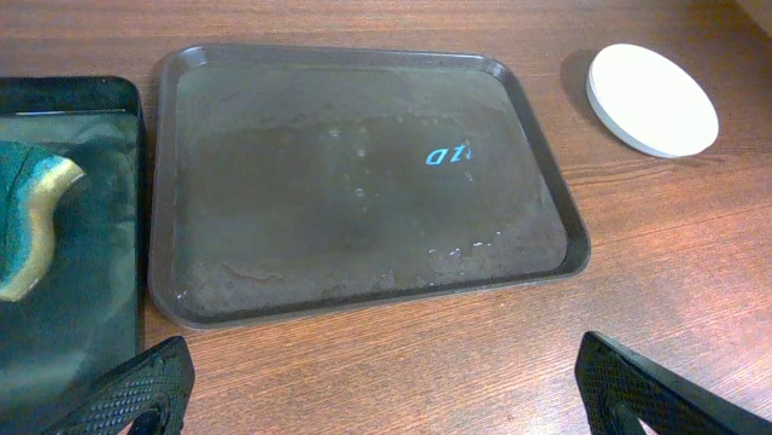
The black tray at (322,215) less wide than 0.24m? Answer yes or no.
No.
Quick one: depth of the black tray at (322,215) in m?
From the lens, the black tray at (322,215) is about 0.364m away.
